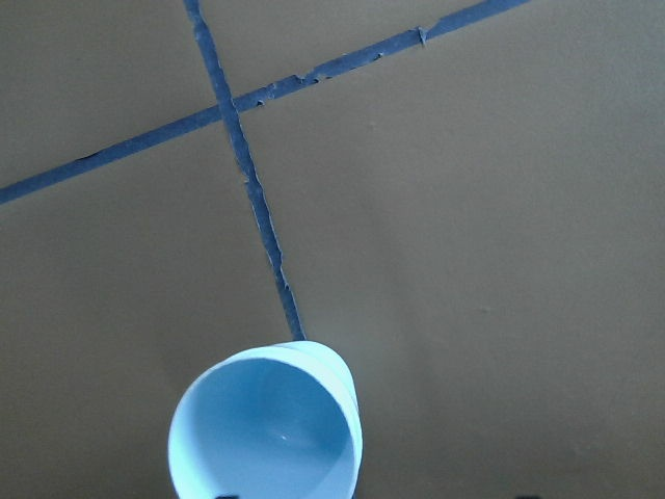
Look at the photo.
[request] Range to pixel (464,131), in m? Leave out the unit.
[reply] 0.279
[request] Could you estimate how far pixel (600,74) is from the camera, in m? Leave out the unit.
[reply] 0.272
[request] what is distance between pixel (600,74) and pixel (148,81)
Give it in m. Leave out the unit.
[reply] 0.269
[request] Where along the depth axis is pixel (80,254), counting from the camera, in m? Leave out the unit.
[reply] 0.304
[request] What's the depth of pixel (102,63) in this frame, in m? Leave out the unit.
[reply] 0.305
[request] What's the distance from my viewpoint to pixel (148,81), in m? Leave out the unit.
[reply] 0.302
